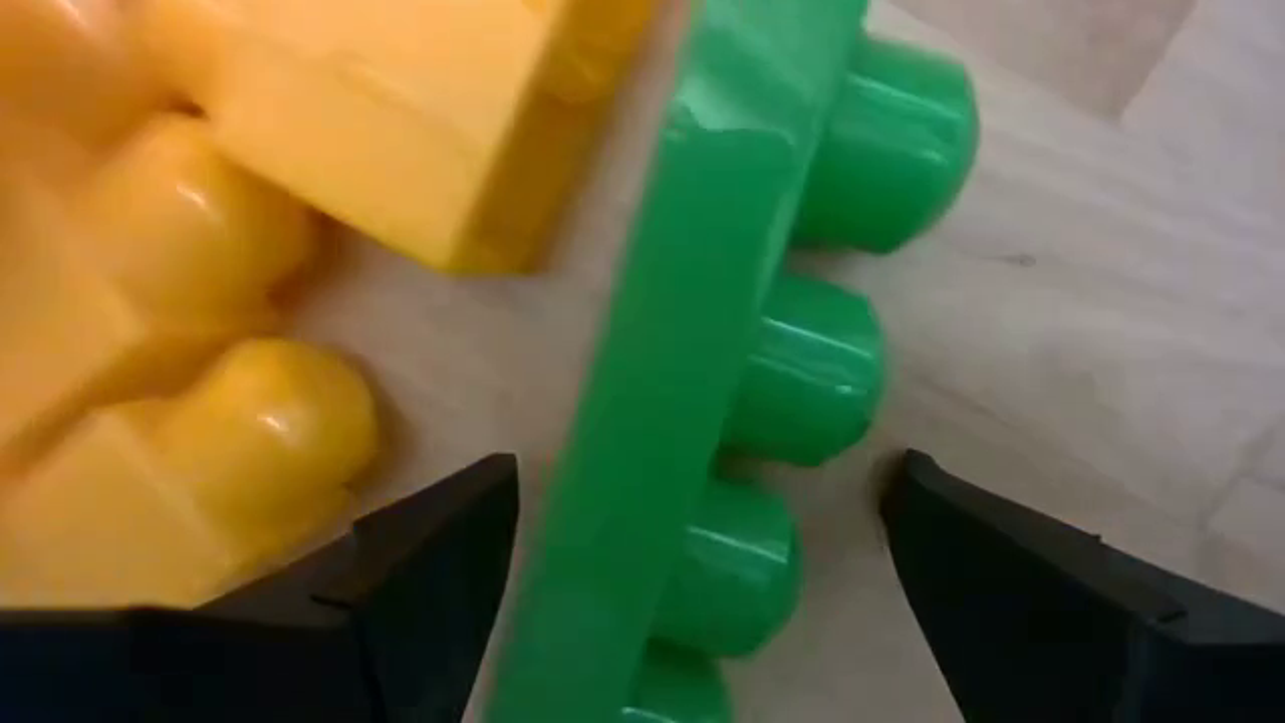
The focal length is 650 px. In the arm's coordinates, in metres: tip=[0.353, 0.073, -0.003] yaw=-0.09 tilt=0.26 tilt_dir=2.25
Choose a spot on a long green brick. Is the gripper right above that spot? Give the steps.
Long green brick: pixel (733, 402)
Spot straight below the gripper: (708, 476)
Offset right in the picture ~ 0.004 m
Offset up in the picture ~ 0.017 m
Picture right, in the arm's axes = (cos(yaw), sin(yaw)) = (cos(-0.09), sin(-0.09)) = (0.996, -0.090)
Picture up, in the arm's axes = (-sin(yaw), cos(yaw)) = (0.090, 0.996)
Move = offset right * picture right + offset up * picture up = 0.004 * (0.996, -0.090) + 0.017 * (0.090, 0.996) = (0.006, 0.017) m
Target = tip + move = (0.353, 0.073) + (0.006, 0.017) = (0.359, 0.090) m
Distance to move = sqrt(0.006**2 + 0.017**2) = 0.018 m
Lined up (within 0.02 m)? 0.018 < 0.02, so yes
